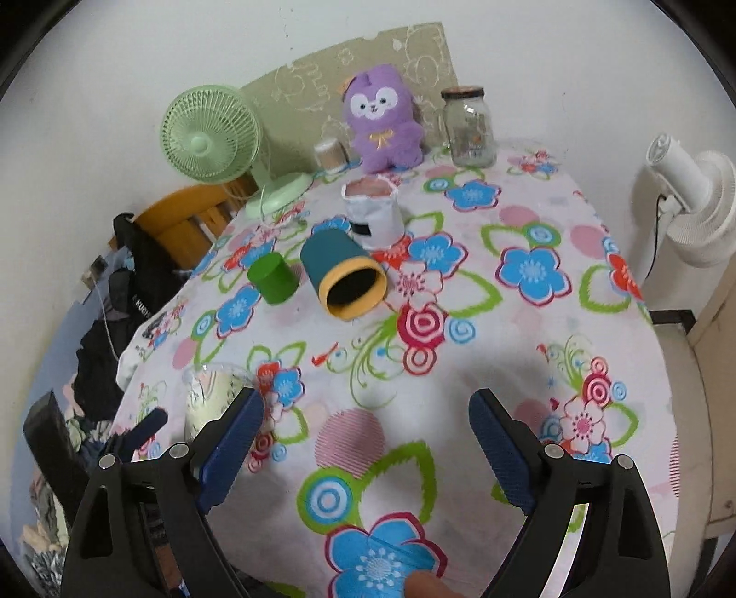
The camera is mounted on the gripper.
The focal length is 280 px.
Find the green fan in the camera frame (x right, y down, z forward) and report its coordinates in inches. (-10.6, -12.5, 14.2)
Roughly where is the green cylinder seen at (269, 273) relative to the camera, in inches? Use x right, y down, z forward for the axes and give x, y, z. (-4.3, -1.9, 12.1)
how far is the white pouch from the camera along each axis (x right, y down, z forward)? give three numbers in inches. (0.5, -4.1, 12.2)
